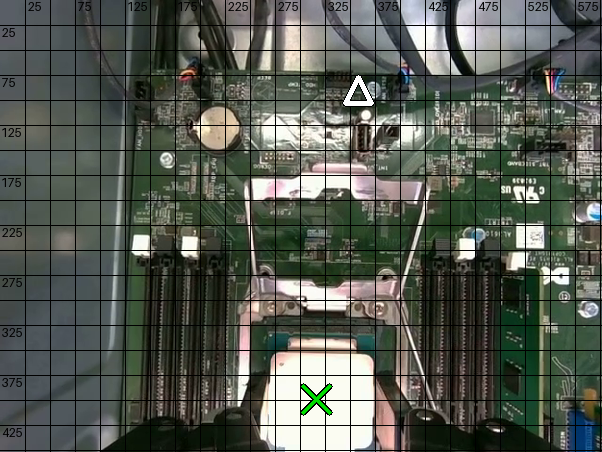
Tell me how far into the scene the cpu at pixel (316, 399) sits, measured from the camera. 0.149 metres
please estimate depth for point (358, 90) 0.175 metres
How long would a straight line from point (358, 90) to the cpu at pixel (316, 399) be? 0.137 metres
